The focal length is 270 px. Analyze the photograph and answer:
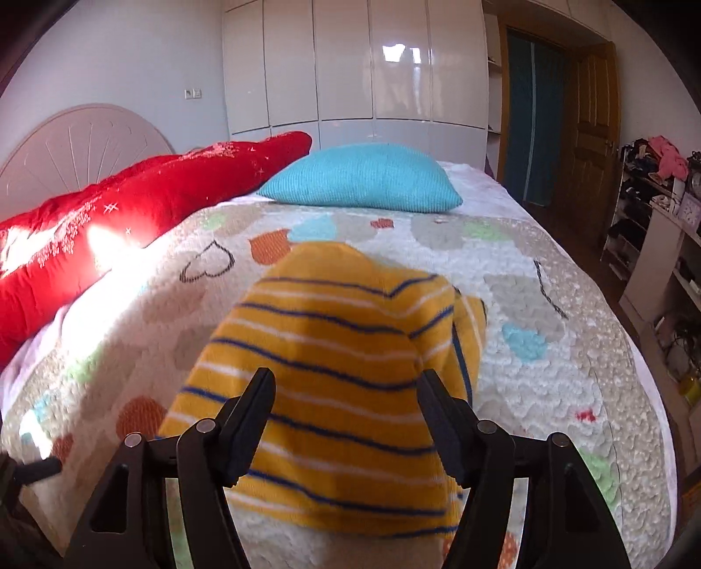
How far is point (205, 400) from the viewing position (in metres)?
0.15

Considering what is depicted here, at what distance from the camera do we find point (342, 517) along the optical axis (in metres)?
0.12

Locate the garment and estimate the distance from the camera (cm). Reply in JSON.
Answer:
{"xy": [332, 359], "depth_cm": 17.2}

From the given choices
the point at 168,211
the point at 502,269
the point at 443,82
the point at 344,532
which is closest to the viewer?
the point at 344,532

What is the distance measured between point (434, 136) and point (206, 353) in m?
2.05

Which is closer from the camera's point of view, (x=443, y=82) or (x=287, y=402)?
(x=287, y=402)

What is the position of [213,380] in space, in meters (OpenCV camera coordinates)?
(-0.089, 0.052, 0.159)

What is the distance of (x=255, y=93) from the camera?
1637 millimetres

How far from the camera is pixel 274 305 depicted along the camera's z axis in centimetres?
20.6

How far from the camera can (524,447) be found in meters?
0.06

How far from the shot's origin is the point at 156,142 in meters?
1.17

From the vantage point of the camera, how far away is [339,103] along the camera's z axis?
5.279ft

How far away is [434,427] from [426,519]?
0.283 ft

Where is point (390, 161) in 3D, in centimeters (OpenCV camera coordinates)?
(9.0, -28.5, 49.0)

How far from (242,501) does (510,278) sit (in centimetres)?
38.5

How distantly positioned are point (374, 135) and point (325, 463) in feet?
6.83

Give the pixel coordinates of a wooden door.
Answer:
(592, 139)

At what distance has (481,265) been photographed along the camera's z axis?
350 mm

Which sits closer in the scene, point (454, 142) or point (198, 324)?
point (198, 324)
